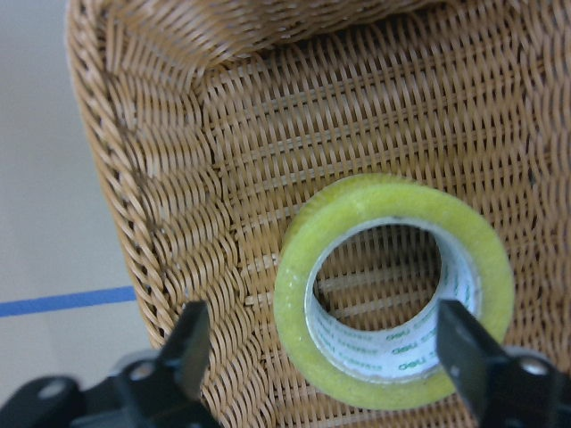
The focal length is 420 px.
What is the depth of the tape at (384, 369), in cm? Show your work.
Actual size ≈ 10.8 cm
Edge pixels: (277, 272), (510, 317)
Size in the image = √((510 - 277)² + (317 - 272)²) = 237 px
Distance from the camera = focal length · actual size / size in the image = 420 · 10.8 / 237 = 19.1 cm
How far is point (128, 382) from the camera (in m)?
0.10
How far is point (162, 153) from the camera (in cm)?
20.5
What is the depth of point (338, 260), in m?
0.24
